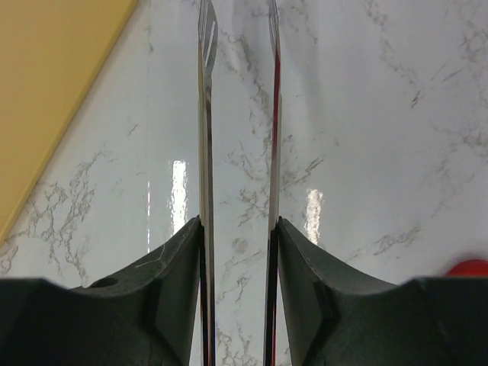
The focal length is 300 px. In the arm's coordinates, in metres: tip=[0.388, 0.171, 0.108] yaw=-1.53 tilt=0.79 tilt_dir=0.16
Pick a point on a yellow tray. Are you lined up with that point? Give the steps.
Yellow tray: pixel (56, 42)
Spot straight below the gripper: (253, 200)
Gap right in the image ≈ -0.158 m
Gap up in the image ≈ 0.130 m
Image right, in the arm's axes = (cos(yaw), sin(yaw)) = (cos(-1.53), sin(-1.53)) = (0.041, -0.999)
Image up, in the arm's axes = (-sin(yaw), cos(yaw)) = (0.999, 0.041)
Move = gap right × image right + gap up × image up = -0.158 × (0.041, -0.999) + 0.130 × (0.999, 0.041) = (0.123, 0.163) m
New position = tip + move = (0.388, 0.171) + (0.123, 0.163) = (0.511, 0.334) m
Length of the move = √(0.123² + 0.163²) = 0.204 m
Lined up (within 0.02 m)? 0.204 ≥ 0.02, so no
